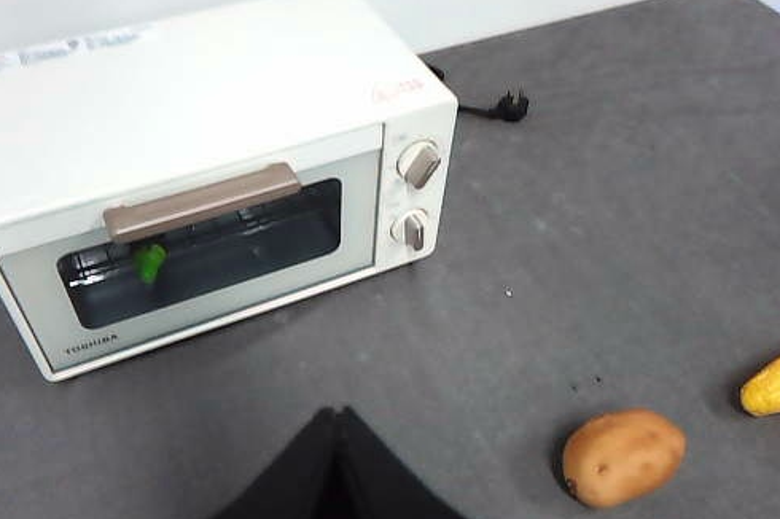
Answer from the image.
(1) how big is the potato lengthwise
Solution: 92 millimeters.
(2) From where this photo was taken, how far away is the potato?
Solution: 519 millimeters.
